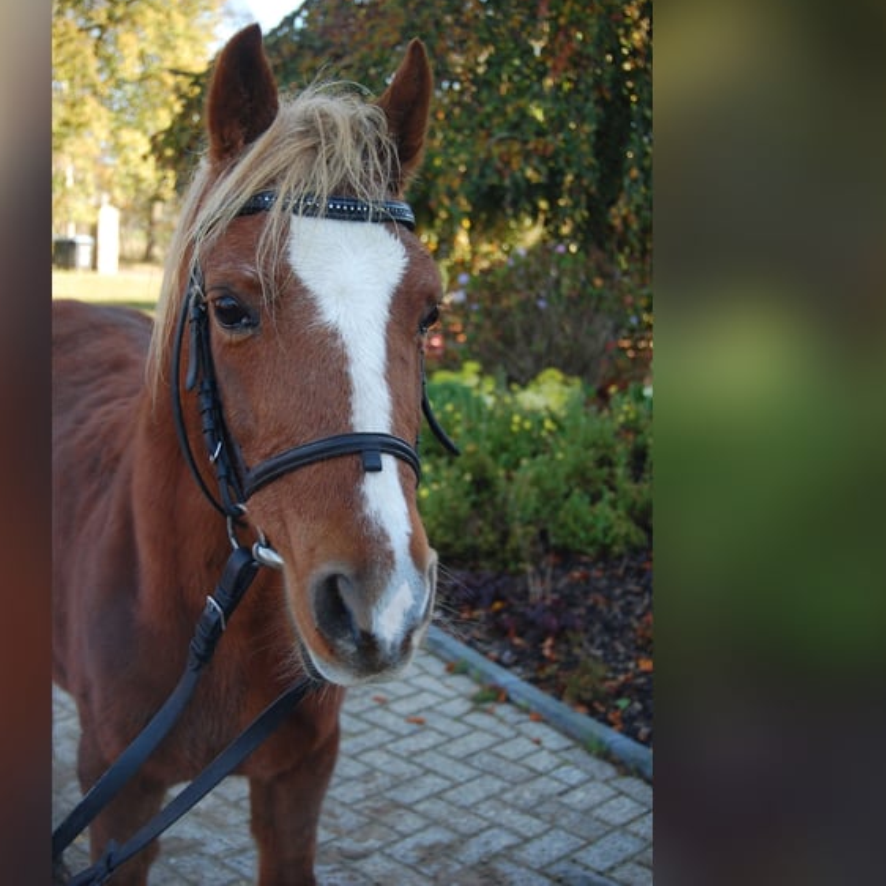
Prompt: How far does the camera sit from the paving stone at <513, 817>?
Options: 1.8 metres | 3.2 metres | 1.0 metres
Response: 3.2 metres

